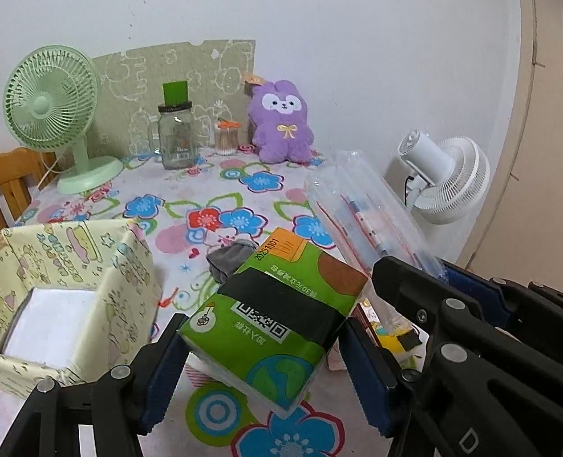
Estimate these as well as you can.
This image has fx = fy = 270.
distance from the white block at (52,324) to the green fan at (54,115) is roughly thirty-seven centimetres
The straight-line distance between the yellow fabric box at (52,293) and the grey cloth at (228,259) is twenty-two centimetres.
By my estimate, the purple plush bunny at (282,122) is fifty-seven centimetres from the camera.
